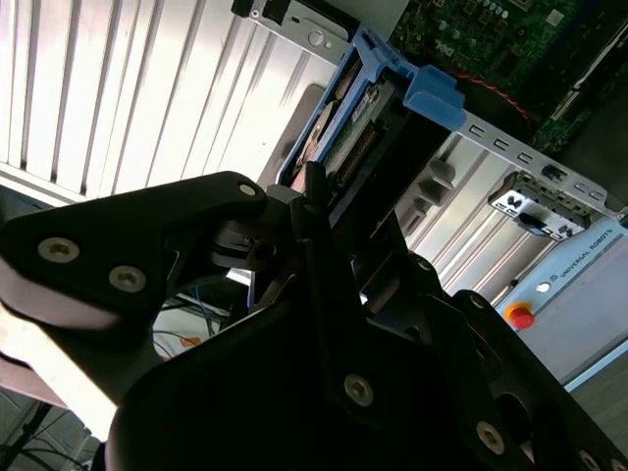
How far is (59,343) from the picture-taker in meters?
0.066

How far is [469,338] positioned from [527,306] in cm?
50.3

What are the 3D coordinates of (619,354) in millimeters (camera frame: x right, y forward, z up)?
(468, 586, -185)

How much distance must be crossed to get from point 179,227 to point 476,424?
73 mm

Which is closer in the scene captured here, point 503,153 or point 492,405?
point 492,405

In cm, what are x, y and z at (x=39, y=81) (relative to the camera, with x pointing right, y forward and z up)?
(-32.0, 44.9, 17.7)

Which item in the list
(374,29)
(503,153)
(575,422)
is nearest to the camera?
(575,422)

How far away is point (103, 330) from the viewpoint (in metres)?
0.067

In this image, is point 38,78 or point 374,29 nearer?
point 374,29

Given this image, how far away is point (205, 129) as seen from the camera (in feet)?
1.531

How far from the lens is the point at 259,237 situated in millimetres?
110

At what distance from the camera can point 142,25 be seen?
410mm

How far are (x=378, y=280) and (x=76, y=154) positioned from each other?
1.648ft

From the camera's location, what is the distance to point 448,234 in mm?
521

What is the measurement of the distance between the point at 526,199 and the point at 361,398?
336mm

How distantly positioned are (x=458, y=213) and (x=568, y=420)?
0.441m

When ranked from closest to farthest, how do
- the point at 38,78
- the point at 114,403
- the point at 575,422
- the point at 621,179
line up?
the point at 114,403
the point at 575,422
the point at 621,179
the point at 38,78

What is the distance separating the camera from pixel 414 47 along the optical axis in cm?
39.0

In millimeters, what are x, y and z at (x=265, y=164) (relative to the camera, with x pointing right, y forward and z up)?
(-60, 486, 86)

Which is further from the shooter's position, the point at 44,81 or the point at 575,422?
the point at 44,81

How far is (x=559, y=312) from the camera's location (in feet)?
1.766

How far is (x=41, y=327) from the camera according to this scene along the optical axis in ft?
0.219

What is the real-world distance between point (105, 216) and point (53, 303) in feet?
0.073
